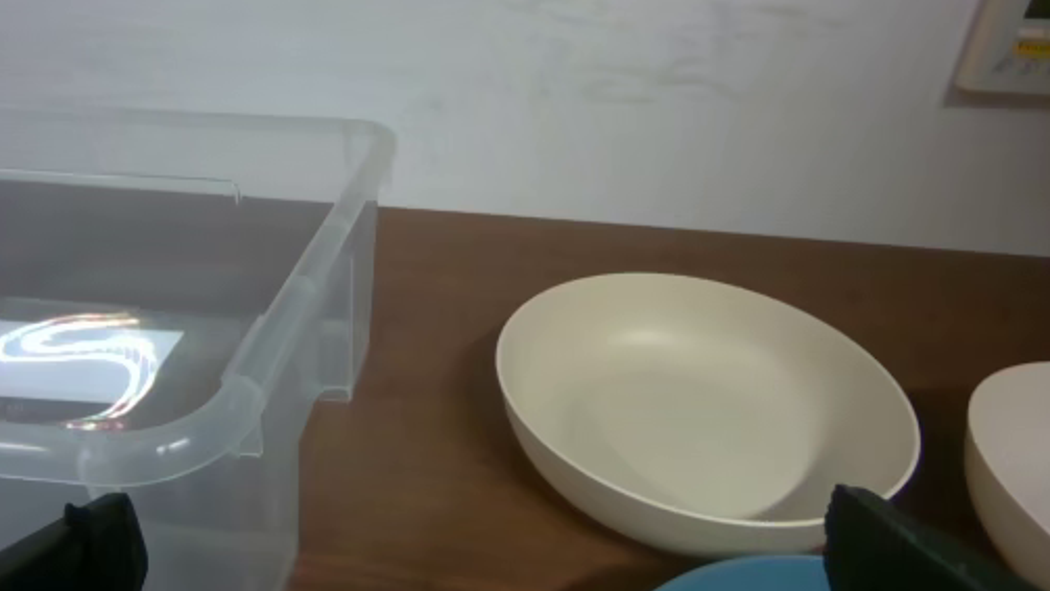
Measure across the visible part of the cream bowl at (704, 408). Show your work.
Actual size ≈ 18.8 cm
Edge pixels: (494, 359), (910, 478)
Size in the image = sqrt((910 - 494)^2 + (478 - 359)^2) = 433 px
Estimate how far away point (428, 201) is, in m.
0.628
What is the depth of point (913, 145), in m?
0.565
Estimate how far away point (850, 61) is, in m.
0.540
